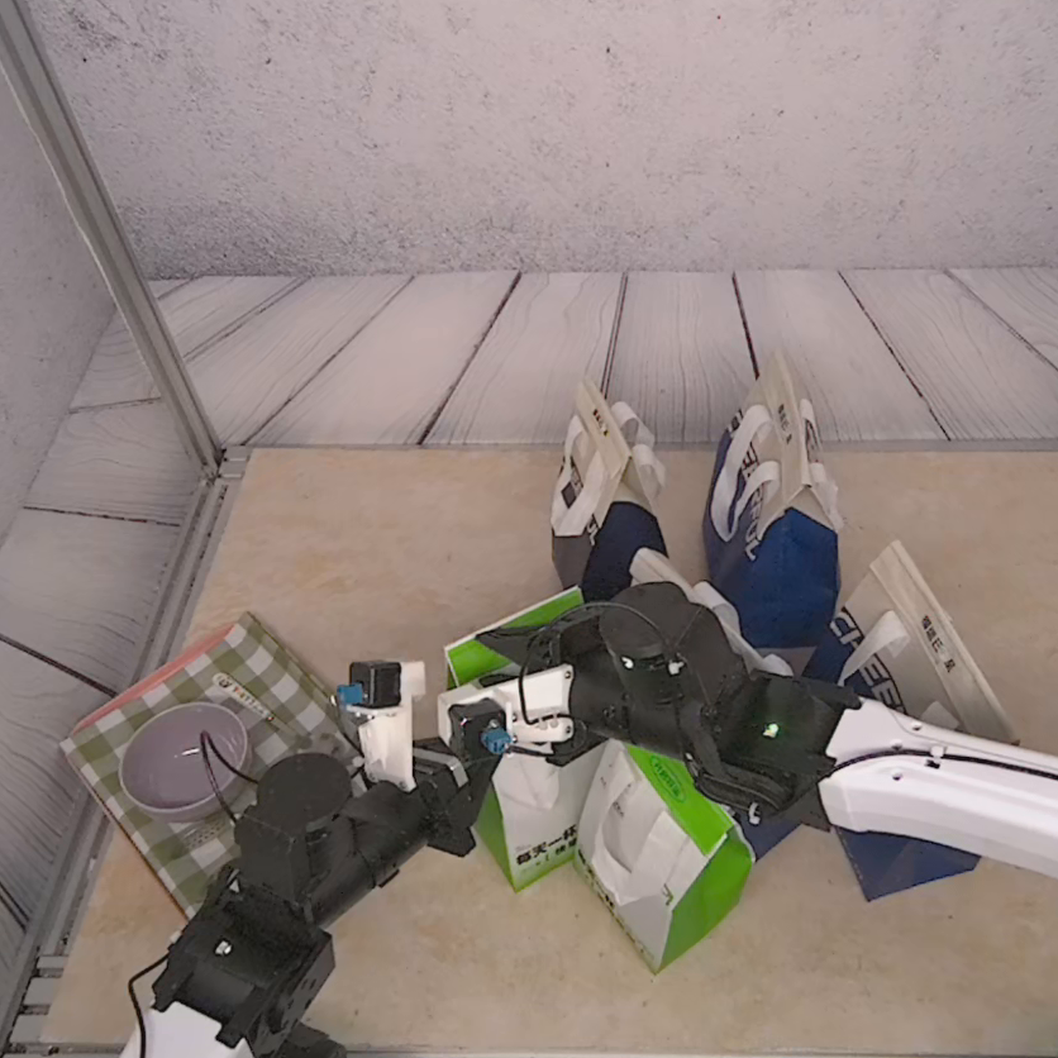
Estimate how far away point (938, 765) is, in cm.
51.5
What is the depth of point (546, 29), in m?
0.882
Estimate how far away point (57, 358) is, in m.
0.952
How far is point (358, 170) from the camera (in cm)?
98.6
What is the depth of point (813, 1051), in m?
0.793
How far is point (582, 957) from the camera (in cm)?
83.7
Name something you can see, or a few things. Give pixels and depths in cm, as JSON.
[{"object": "red board under cloth", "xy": [238, 623], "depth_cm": 105.3}, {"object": "blue bag standing rear", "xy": [776, 519], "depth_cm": 93.8}, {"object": "green checkered cloth mat", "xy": [237, 668], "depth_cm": 102.3}]
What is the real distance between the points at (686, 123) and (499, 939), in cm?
79.4
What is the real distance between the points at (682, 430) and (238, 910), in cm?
80.7
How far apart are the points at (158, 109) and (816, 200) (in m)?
0.668
